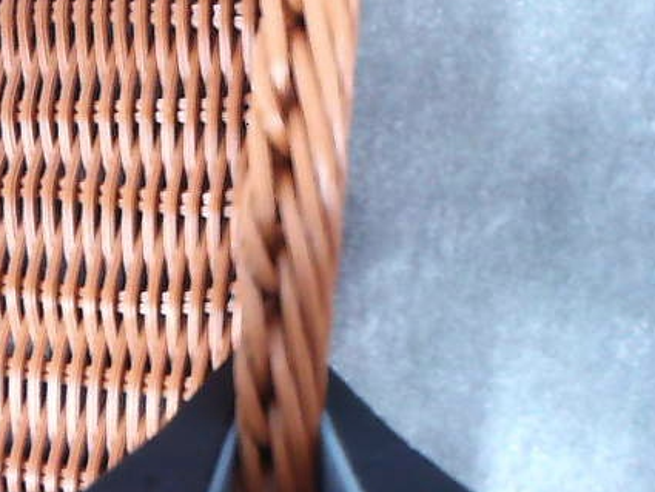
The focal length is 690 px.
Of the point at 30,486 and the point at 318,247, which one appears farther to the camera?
the point at 30,486

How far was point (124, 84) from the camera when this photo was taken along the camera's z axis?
0.157 metres

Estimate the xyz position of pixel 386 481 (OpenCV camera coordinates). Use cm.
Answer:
(0.7, 2.8, 8.5)

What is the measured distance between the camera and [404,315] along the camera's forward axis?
159 millimetres

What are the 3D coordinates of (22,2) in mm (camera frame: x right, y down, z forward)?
(-74, -59, 164)

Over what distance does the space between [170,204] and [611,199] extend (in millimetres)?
95

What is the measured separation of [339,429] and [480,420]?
0.222 ft

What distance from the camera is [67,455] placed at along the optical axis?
0.161 m

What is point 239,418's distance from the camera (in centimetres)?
9.8

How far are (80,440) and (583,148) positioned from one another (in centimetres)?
12.9

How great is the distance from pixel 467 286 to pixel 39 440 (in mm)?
107

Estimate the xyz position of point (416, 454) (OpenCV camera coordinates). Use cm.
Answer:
(1.2, 2.7, 9.3)

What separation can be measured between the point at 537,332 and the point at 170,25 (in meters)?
0.107

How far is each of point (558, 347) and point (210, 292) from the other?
0.252 ft

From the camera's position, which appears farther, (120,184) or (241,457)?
(120,184)

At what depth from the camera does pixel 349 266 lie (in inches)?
6.32

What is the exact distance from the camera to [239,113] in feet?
0.504

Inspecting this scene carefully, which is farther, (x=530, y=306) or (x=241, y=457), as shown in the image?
(x=530, y=306)

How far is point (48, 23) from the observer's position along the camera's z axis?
6.43 inches

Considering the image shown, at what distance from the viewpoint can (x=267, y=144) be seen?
3.88 inches

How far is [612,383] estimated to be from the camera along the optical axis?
15.2 centimetres
